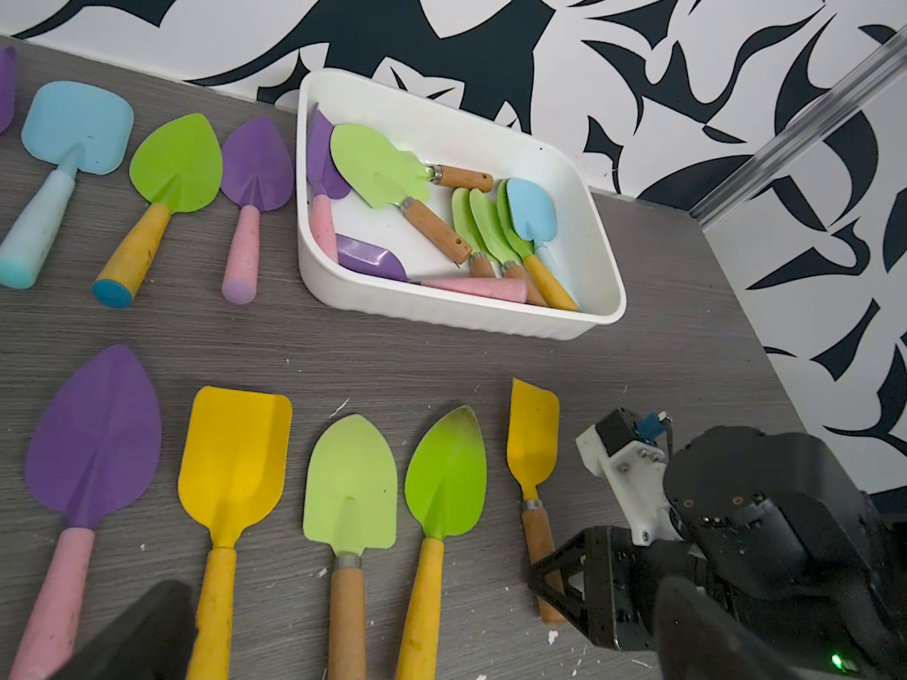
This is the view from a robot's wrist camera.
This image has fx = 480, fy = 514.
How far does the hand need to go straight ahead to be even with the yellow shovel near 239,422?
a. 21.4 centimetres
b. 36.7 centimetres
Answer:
a
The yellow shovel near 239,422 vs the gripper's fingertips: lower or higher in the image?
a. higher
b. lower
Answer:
a
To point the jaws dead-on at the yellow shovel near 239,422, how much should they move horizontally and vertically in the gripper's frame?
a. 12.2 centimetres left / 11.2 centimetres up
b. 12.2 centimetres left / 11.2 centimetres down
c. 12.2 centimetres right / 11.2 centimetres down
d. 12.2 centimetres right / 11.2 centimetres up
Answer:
b
